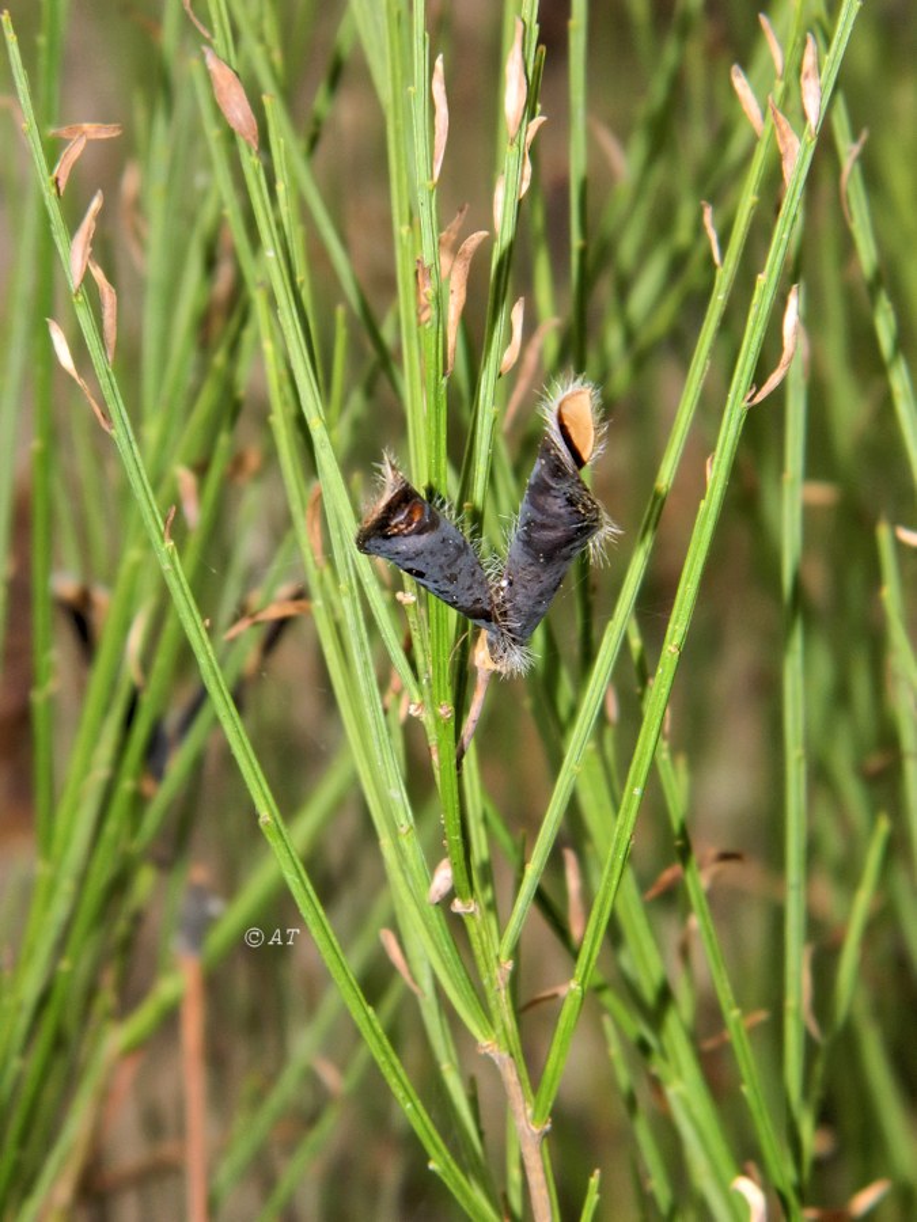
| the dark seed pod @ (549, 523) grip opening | 0.009 metres. |
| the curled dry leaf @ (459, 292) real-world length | 0.015 metres. |
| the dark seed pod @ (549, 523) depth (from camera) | 0.172 metres. |
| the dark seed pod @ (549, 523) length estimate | 0.028 metres. |
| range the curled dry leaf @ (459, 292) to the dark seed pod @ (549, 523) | 0.031 metres. |
